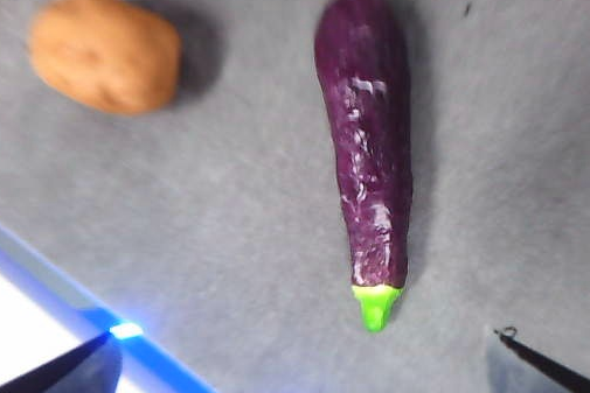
What planar nudge makes the fingers point straight at the potato @ x=106, y=51 (centimeters)?

10 to the left; 7 up

What planar nudge makes the fingers point straight at the eggplant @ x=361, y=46 (centimeters)?

2 to the right; 7 up

Is the gripper going to be short of the potato @ x=106, y=51 even after moving 8 centimetres in the direction it points? True or false?

True

fingertips to the eggplant, forward component along the gripper's pointing direction only (centimeters)? Just the number.

15

